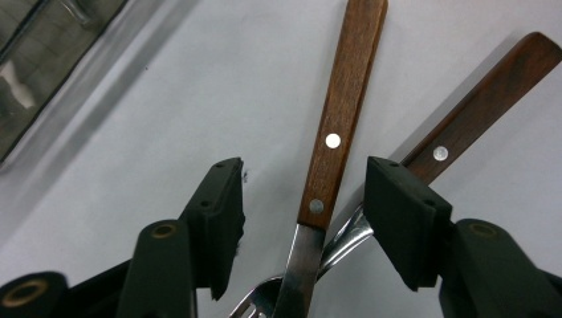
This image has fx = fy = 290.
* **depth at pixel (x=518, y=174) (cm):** 12
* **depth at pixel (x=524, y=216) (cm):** 12
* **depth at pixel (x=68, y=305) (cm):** 5
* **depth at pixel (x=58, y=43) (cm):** 12
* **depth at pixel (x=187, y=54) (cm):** 13
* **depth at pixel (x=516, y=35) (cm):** 12
